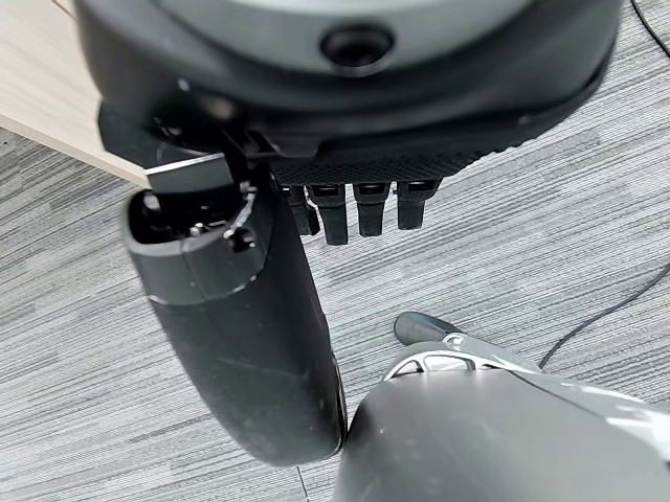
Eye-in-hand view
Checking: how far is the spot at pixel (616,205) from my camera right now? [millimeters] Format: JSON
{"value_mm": 538}
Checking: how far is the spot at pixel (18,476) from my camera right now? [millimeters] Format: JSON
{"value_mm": 720}
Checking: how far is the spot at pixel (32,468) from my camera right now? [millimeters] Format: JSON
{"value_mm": 712}
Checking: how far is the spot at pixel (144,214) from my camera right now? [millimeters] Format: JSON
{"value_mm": 63}
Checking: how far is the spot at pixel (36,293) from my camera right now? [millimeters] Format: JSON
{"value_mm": 730}
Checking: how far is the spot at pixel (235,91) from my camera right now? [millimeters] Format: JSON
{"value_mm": 47}
